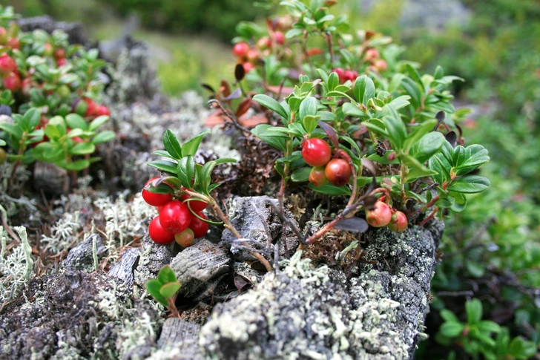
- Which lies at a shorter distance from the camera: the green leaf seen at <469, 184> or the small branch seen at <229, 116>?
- the green leaf
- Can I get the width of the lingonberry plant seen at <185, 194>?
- 26 millimetres
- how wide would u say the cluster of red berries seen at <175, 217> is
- 15 millimetres
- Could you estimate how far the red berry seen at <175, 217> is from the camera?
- 138 millimetres
